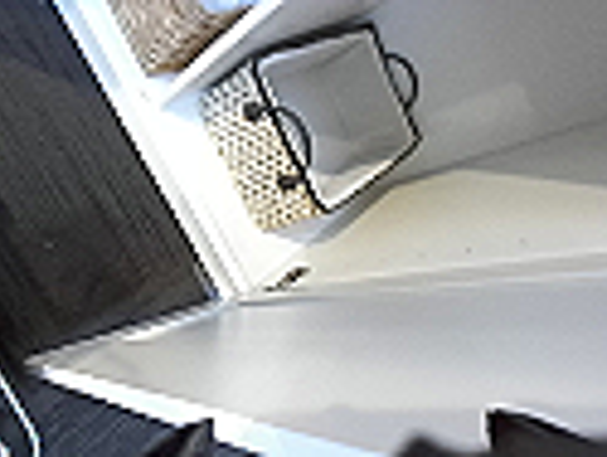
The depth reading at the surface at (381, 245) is 72.9 centimetres.
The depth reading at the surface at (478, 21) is 79.7 centimetres.
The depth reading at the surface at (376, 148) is 95.1 centimetres.
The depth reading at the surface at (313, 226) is 96.2 centimetres.
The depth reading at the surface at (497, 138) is 88.0 centimetres.
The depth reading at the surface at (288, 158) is 72.5 centimetres.
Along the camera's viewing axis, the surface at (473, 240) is 57.8 centimetres out.
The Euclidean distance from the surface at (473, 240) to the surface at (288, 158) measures 32.2 centimetres.
